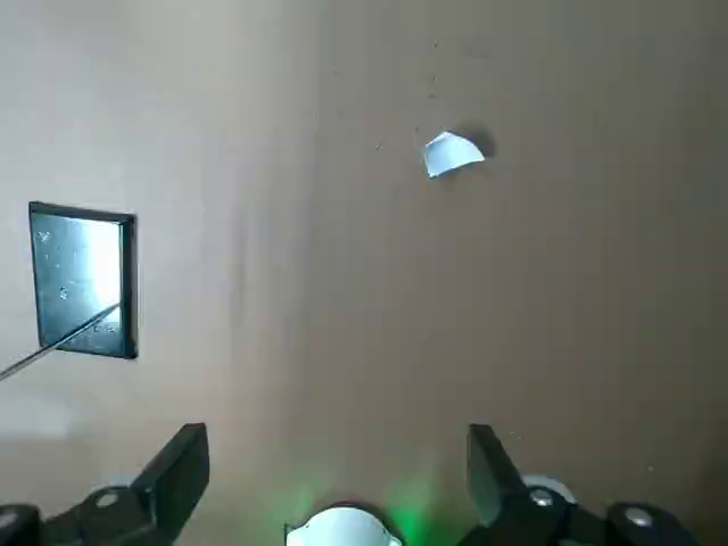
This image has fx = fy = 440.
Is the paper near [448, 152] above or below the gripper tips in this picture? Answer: Above
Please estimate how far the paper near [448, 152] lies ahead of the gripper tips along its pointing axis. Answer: 40.4 centimeters
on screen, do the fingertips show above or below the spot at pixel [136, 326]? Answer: Below
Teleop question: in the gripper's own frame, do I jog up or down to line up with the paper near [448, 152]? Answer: Up
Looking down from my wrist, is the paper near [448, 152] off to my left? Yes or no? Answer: No
